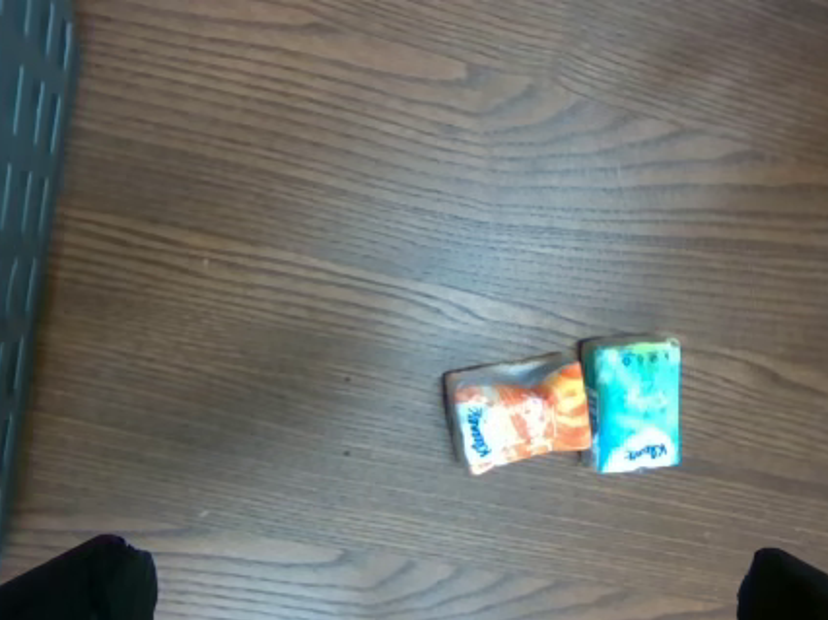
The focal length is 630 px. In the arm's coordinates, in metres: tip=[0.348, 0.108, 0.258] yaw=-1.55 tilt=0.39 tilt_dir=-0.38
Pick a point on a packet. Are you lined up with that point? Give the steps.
Packet: pixel (517, 407)
Where the gripper would land: (364, 363)
Offset right in the image ≈ 0.081 m
Offset up in the image ≈ -0.021 m
Image right, in the arm's axes = (cos(yaw), sin(yaw)) = (cos(-1.55), sin(-1.55)) = (0.021, -1.000)
Image up, in the arm's axes = (-sin(yaw), cos(yaw)) = (1.000, 0.021)
Move = offset right * image right + offset up * image up = 0.081 * (0.021, -1.000) + (-0.021) * (1.000, 0.021) = (-0.019, -0.081) m
New position = tip + move = (0.348, 0.108) + (-0.019, -0.081) = (0.329, 0.027) m
Length of the move = sqrt((-0.019)^2 + (-0.081)^2) = 0.083 m
Lined up (within 0.02 m)? 0.083 >= 0.02, so no
